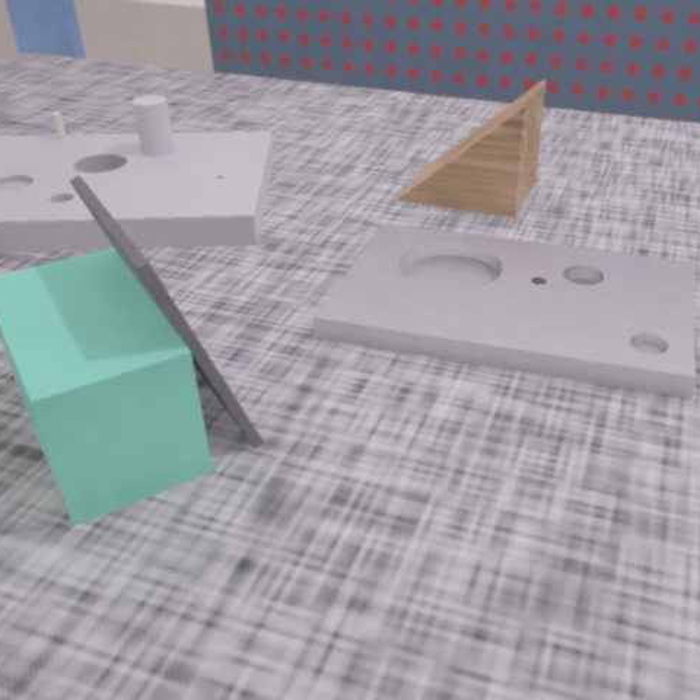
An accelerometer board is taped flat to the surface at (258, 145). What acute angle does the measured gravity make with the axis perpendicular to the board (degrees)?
1

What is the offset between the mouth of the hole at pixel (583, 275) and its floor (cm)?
0.7

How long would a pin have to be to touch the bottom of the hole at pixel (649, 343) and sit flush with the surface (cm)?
0.4

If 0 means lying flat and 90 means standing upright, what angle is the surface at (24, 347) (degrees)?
0

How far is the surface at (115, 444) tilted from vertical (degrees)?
0

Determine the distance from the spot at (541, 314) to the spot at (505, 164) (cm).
12.4

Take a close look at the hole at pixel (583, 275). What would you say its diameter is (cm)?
1.9

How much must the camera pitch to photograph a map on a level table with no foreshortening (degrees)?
56

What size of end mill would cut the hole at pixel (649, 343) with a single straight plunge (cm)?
1.6

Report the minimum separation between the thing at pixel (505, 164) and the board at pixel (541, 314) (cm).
4.7

